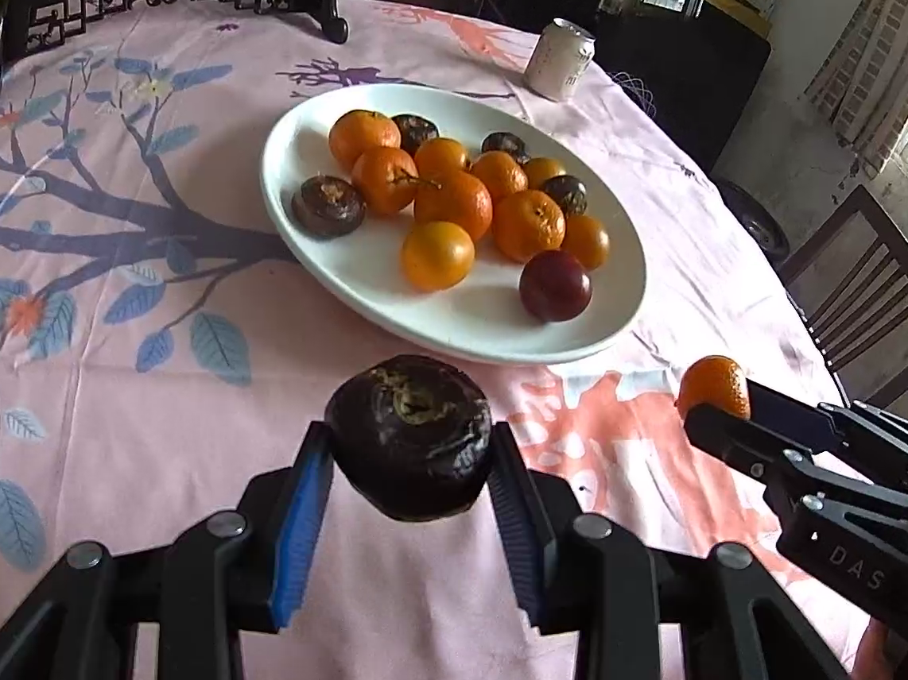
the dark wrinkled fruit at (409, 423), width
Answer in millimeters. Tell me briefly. 38 mm wide.
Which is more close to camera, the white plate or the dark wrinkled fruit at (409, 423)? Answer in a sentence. The dark wrinkled fruit is the nearer one.
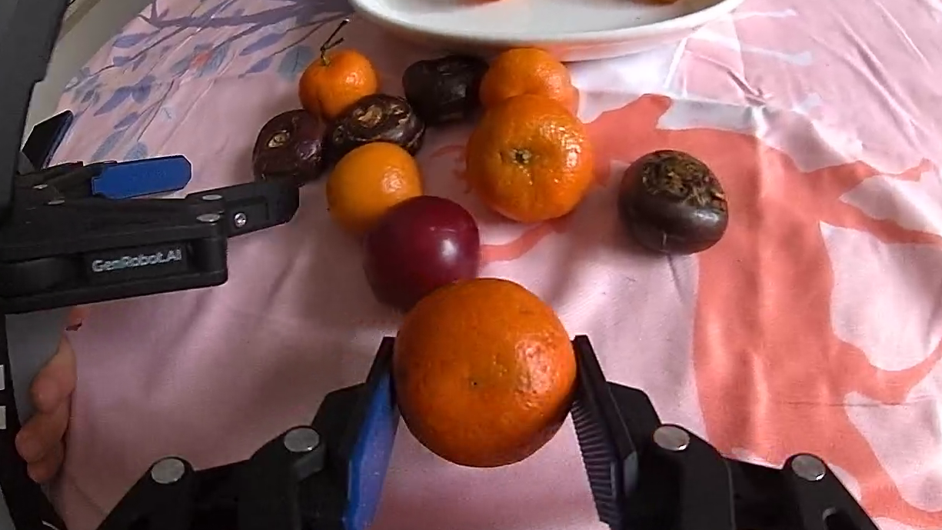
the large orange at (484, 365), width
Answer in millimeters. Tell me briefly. 40 mm wide.
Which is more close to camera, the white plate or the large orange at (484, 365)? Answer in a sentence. The large orange is the nearer one.
